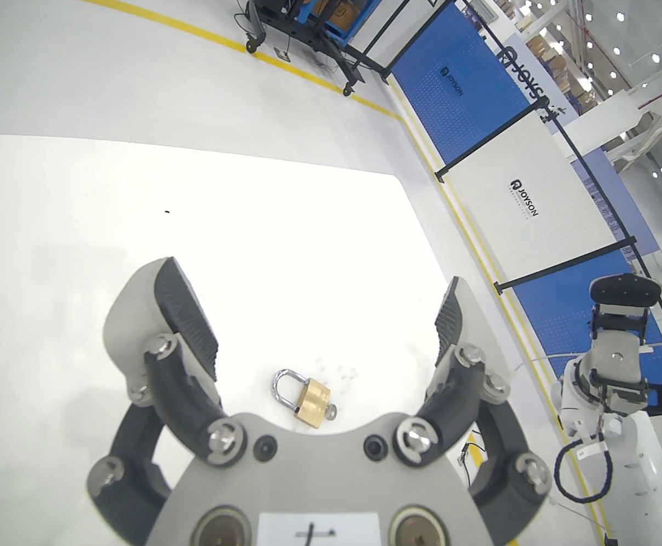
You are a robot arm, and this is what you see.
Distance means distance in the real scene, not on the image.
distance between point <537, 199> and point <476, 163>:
0.69m.
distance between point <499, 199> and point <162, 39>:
3.00m.
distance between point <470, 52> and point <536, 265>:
2.24m.
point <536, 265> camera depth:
2.54m.
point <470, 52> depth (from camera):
2.48m.
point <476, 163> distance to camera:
2.68m.
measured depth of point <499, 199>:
2.62m.
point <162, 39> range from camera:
1.33m.
